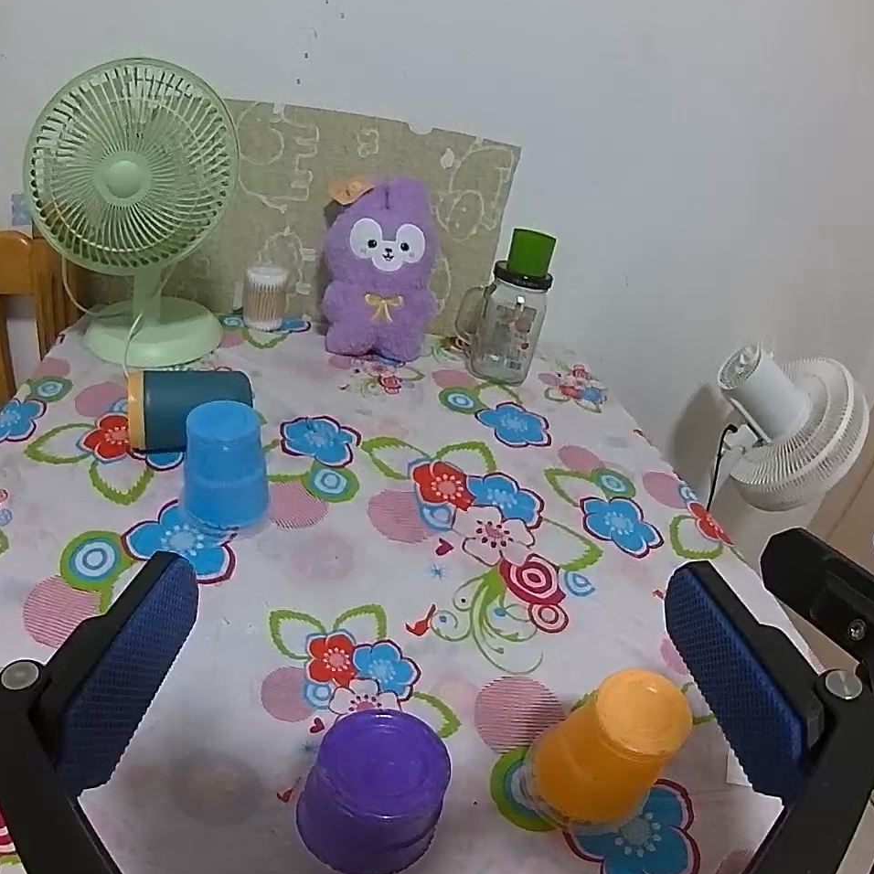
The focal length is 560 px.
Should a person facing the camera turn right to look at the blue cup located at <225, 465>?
Yes
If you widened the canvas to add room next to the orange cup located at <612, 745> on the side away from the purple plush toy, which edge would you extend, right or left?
Right
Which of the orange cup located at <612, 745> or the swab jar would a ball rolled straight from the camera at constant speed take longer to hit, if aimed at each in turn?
The swab jar
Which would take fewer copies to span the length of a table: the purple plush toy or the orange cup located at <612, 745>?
The purple plush toy
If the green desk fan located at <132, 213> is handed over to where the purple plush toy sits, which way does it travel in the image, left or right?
Right
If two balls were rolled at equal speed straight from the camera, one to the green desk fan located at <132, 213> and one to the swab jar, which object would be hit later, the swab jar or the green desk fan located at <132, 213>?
The swab jar
